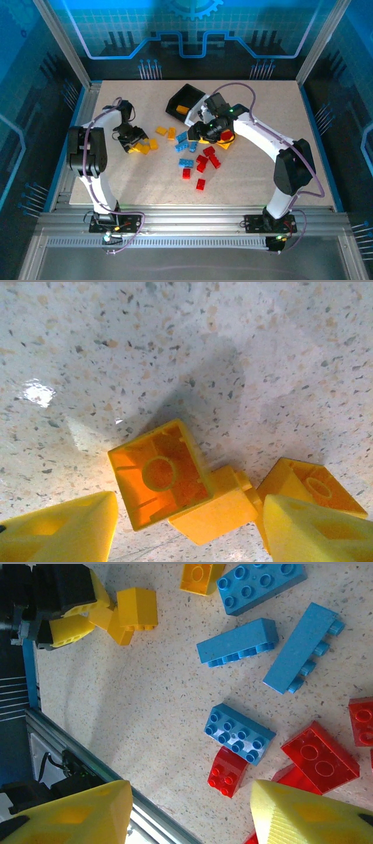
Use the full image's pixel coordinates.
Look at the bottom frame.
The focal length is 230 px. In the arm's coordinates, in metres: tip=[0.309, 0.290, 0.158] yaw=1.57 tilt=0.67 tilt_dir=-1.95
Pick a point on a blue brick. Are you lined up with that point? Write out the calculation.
Blue brick: at (239, 734)
Spot straight below the gripper: (285, 714)
Gap right in the picture ≈ -0.034 m
Gap up in the picture ≈ -0.020 m
Picture right, in the arm's axes = (cos(yaw), sin(yaw)) = (cos(1.57), sin(1.57)) = (0.001, 1.000)
Picture up, in the arm's axes = (-sin(yaw), cos(yaw)) = (-1.000, 0.001)
Move = gap right × picture right + gap up × picture up = -0.034 × (0.001, 1.000) + (-0.020) × (-1.000, 0.001) = (0.020, -0.034) m
Goal = tip + move = (0.309, 0.290) + (0.020, -0.034) = (0.329, 0.256) m
Length of the move = √(0.020² + (-0.034)²) = 0.039 m
Lined up (within 0.02 m)? 0.039 ≥ 0.02, so no
